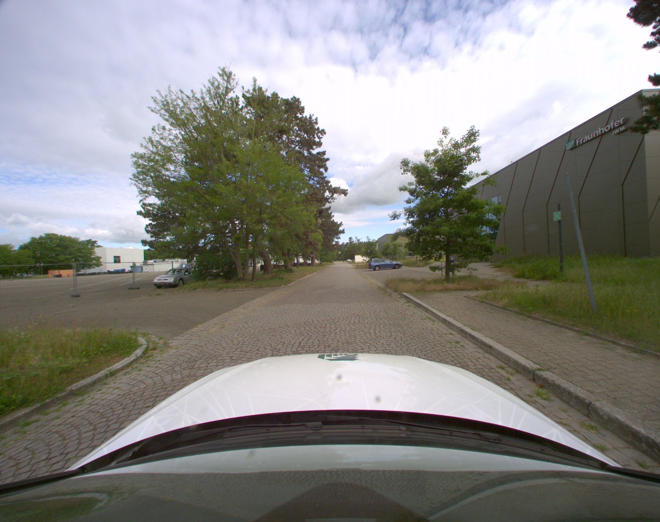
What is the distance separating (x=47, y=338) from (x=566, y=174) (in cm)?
1038

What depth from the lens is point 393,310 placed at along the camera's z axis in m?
7.39

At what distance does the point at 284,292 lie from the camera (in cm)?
1341

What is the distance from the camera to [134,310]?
369 inches

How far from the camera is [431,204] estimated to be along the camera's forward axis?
36.0 ft

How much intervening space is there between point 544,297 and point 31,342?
34.3ft

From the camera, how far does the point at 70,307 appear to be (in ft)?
36.0

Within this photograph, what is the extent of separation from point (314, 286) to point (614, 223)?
1933 cm

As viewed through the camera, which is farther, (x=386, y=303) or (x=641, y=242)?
(x=641, y=242)

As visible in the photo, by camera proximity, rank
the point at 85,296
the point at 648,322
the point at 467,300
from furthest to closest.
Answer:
the point at 85,296 > the point at 467,300 > the point at 648,322

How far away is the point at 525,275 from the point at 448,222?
666 cm

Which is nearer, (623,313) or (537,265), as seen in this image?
(623,313)

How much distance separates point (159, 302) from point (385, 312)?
1019cm

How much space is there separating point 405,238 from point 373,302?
5592 mm

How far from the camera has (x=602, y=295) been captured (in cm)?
471

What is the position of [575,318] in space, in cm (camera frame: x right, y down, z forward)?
(448, 107, 458)

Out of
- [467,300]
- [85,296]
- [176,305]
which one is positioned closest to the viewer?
[467,300]

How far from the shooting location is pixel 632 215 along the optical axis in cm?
1468

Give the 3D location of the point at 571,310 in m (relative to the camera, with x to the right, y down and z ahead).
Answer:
(4.69, 0.99, 4.89)

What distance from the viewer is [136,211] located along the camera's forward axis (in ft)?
70.1

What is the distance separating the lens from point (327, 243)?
49.1m

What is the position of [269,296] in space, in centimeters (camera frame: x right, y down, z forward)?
(-323, 180, 1230)

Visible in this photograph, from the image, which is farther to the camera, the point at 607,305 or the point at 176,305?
the point at 176,305
